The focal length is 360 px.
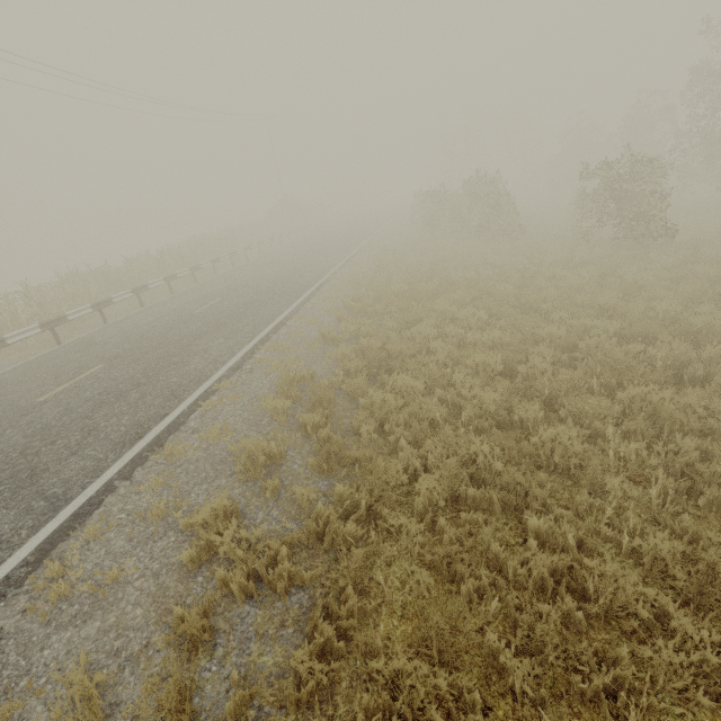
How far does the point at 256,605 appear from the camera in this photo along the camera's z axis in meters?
3.64

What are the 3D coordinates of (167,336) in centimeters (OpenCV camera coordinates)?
(-589, -74, 1099)

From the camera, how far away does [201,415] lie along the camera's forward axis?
706 centimetres

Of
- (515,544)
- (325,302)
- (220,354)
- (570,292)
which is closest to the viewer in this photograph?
(515,544)

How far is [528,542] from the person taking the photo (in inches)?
151

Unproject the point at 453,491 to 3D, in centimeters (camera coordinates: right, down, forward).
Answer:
(121, 171, 470)

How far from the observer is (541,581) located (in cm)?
351

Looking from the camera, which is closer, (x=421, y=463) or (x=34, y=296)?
(x=421, y=463)

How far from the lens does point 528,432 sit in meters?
5.73

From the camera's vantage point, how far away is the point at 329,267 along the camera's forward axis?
59.6 ft

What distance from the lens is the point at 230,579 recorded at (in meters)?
3.73

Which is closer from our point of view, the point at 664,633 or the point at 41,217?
the point at 664,633

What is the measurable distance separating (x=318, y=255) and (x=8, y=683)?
20607 mm

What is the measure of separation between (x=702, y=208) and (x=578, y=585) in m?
25.7

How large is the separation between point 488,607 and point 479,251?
16.6 m

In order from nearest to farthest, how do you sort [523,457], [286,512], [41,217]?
[286,512] < [523,457] < [41,217]

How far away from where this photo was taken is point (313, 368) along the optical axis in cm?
835

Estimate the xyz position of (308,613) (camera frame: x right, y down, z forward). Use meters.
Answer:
(-0.52, 2.51, 3.58)

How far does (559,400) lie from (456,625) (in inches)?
150

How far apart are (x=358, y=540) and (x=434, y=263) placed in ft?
46.1

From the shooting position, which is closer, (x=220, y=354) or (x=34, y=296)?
(x=220, y=354)
